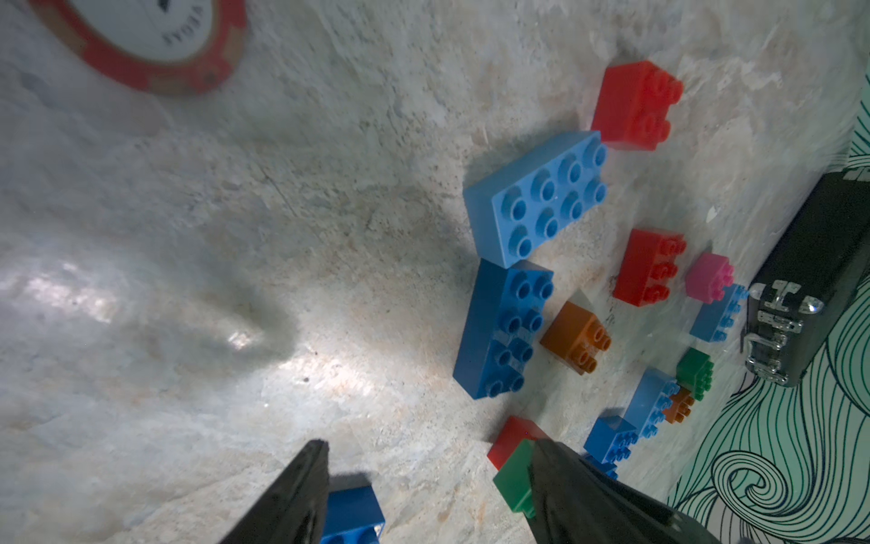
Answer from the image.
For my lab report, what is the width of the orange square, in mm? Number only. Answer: 35
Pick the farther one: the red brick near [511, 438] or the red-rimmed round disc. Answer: red brick
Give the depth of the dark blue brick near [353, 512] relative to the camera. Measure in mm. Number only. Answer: 143
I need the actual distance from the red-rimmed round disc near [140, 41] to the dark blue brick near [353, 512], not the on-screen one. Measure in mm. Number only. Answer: 174
